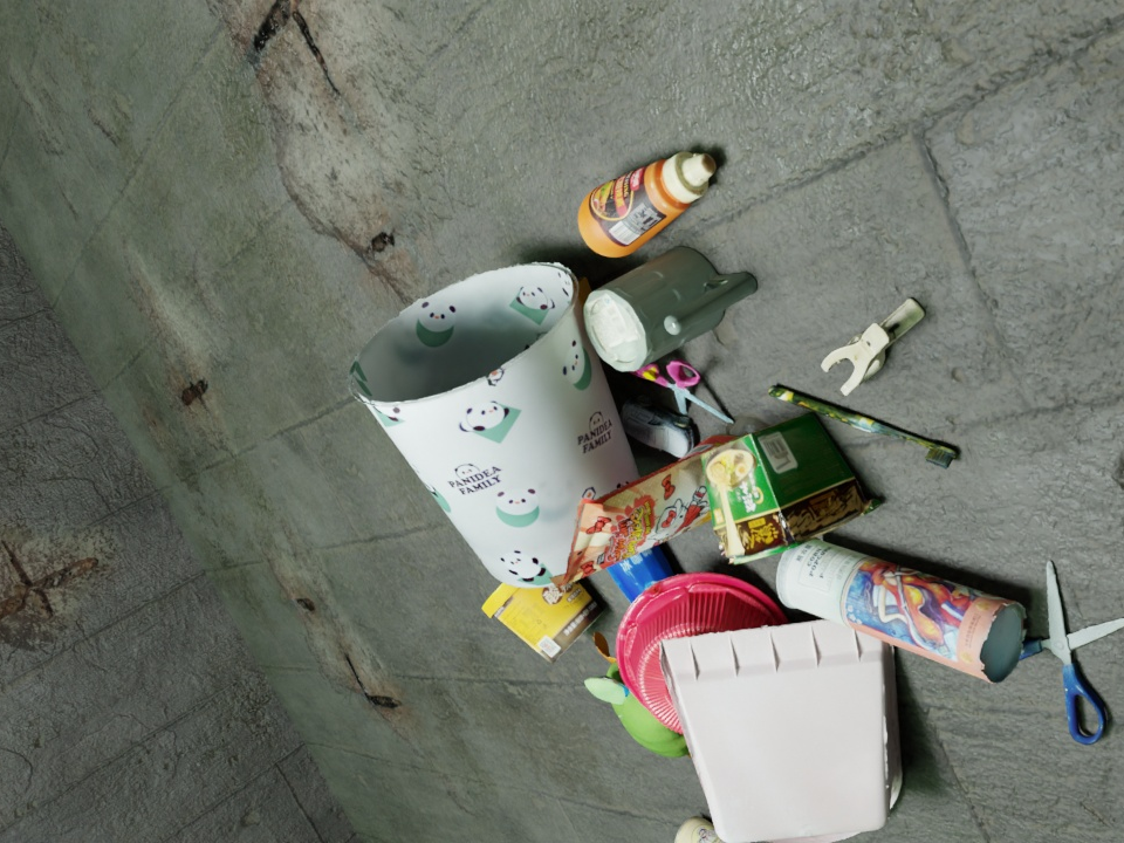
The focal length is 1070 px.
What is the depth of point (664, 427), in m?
1.081
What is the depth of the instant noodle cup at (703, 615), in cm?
110.9
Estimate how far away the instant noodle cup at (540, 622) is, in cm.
135.8
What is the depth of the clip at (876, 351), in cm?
85.3
